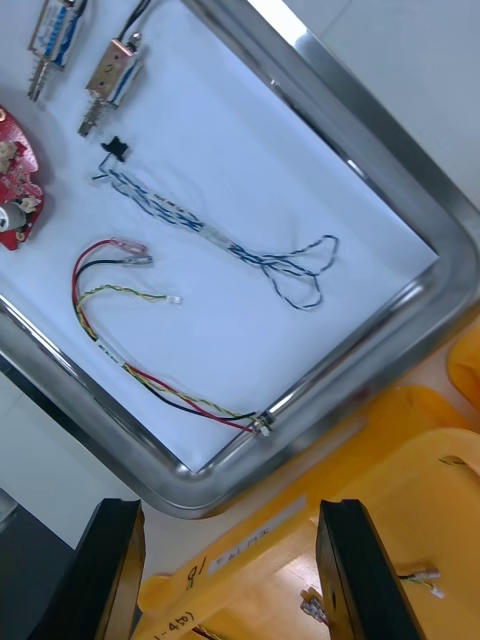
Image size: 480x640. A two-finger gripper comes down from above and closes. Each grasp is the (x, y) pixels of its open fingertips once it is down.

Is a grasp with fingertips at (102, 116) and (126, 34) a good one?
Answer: Yes

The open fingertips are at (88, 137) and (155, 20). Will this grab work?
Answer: Yes

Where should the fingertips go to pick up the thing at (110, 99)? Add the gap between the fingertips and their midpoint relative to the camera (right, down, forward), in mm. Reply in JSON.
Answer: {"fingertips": [[88, 60], [144, 101]], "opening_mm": 38, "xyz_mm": [-64, -132, 217]}

